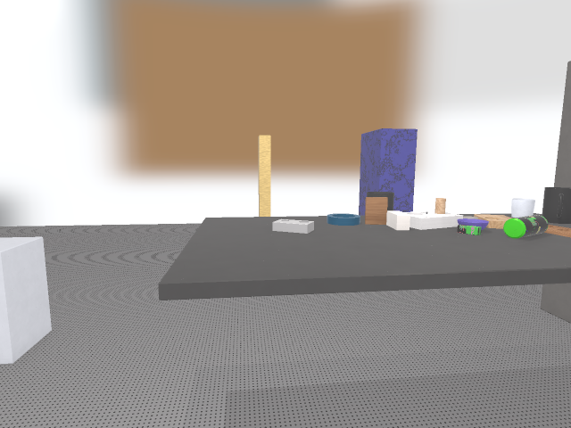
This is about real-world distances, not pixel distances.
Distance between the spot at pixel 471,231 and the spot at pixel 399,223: 18.9cm
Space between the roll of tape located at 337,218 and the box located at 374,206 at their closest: 1.4cm
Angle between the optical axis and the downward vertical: 82 degrees
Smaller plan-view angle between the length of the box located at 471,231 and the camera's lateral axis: 47 degrees
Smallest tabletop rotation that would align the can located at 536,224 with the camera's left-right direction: 32 degrees
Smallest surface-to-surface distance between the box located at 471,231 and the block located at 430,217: 6.5cm
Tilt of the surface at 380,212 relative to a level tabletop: 90 degrees
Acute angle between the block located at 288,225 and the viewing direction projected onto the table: 68 degrees
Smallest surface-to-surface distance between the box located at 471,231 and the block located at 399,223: 12.7cm
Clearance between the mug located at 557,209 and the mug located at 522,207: 3.6cm
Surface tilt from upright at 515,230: 0 degrees
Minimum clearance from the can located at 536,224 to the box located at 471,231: 5.0cm
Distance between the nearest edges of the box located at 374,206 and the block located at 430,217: 2.8cm
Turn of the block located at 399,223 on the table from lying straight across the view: 88 degrees
